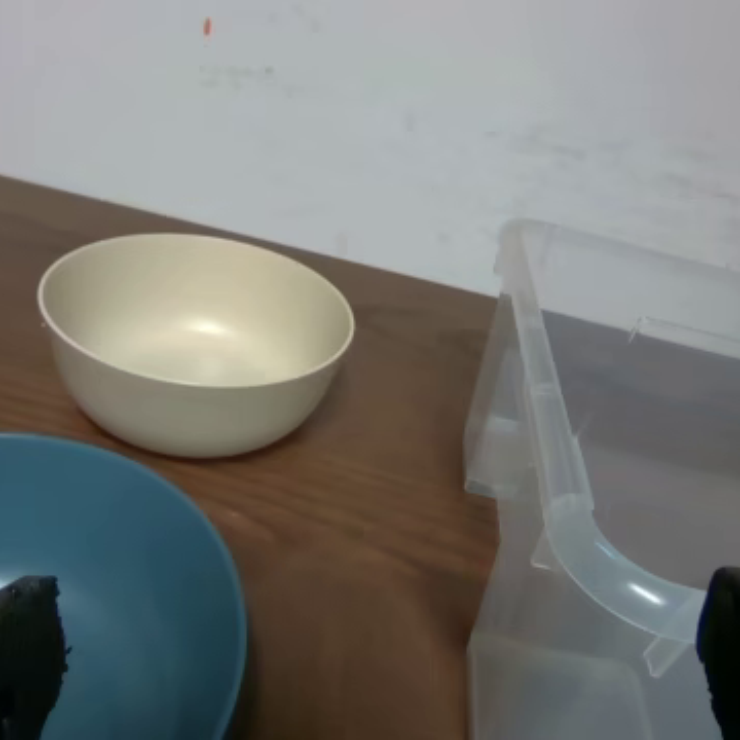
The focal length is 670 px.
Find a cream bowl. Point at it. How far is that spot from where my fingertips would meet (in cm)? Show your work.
Where the fingertips would meet: at (361, 607), depth ≈ 9.5 cm
Cream bowl: at (202, 329), depth ≈ 43.8 cm
Forward = object depth - fingertip depth = 43.8 - 9.5 = 34.3 cm
Right of the fingertips ≈ -10.8 cm
Down from the fingertips ≈ -6.1 cm
Distance = √(forward² + right² + down²) = √(34.3² + (-10.8)² + (-6.1)²) = 36.5 cm
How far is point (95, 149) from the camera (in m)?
0.584
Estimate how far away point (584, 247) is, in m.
0.375
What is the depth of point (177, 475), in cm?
34.0
